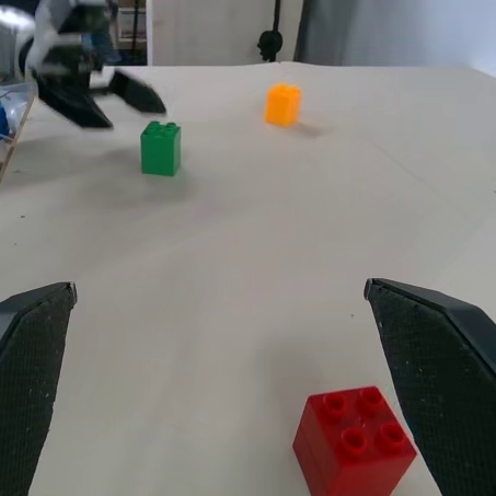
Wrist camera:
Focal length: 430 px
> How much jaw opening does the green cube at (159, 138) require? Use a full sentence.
The green cube at (159, 138) is approximately 34 millimetres in width.
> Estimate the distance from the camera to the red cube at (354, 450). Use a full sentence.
The red cube at (354, 450) is at a depth of 147 millimetres.
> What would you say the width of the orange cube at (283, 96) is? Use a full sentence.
The true width of the orange cube at (283, 96) is 38 millimetres.
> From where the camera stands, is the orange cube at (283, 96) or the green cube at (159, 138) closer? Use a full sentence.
Of the orange cube at (283, 96) and the green cube at (159, 138), the camera is closer to the green cube.
